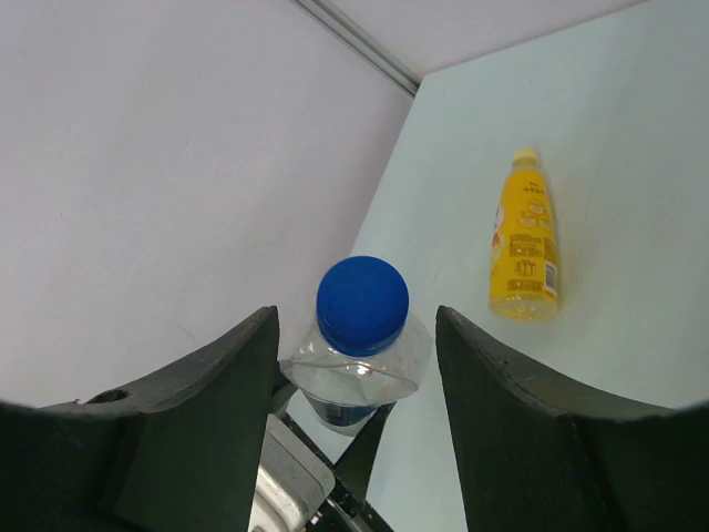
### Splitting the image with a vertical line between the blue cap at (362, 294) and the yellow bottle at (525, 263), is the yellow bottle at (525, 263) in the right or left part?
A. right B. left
A. right

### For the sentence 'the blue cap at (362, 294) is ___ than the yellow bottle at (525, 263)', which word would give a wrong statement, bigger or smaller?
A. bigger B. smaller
A. bigger

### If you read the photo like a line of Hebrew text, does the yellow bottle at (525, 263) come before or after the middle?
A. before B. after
A. before

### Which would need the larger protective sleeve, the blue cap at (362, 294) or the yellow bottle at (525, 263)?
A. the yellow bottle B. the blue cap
A. the yellow bottle

